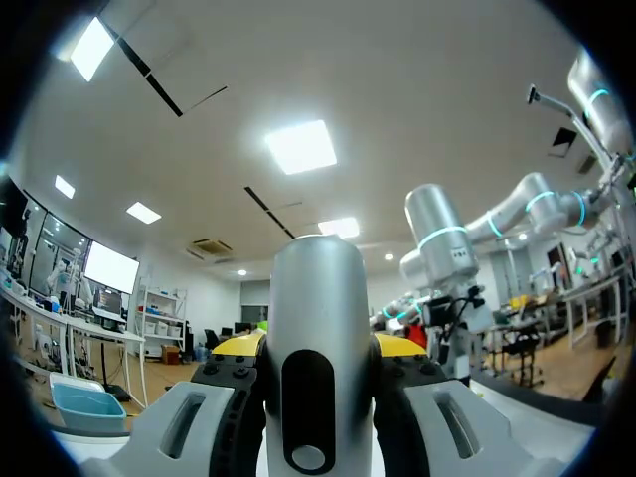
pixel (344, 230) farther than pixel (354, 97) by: 2.16 metres
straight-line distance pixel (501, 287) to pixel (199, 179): 7.01 metres
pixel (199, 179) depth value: 2.19 metres
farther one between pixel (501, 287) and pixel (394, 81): pixel (501, 287)
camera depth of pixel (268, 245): 4.07 metres
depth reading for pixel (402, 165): 2.19 metres
